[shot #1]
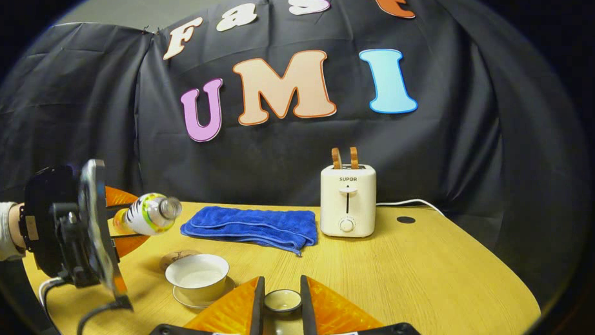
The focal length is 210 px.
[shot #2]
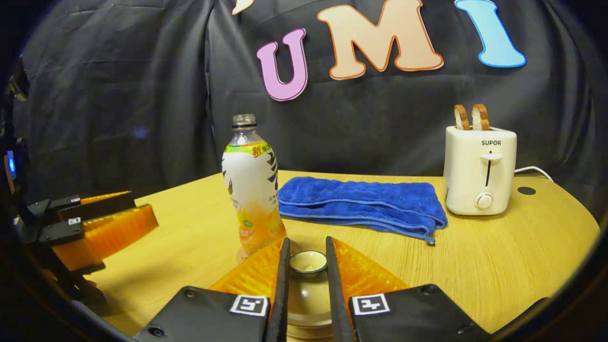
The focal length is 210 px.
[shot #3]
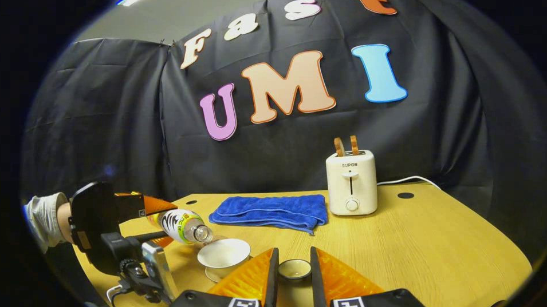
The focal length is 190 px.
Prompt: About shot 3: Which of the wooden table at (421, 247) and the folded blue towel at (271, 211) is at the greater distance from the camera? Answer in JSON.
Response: {"result": "folded blue towel"}

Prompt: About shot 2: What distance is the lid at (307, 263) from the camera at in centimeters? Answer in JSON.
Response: {"result_cm": 13.2}

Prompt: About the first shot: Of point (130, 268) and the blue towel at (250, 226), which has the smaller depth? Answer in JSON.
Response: {"result": "point (130, 268)"}

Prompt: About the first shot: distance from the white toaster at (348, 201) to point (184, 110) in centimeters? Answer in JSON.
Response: {"result_cm": 99.8}

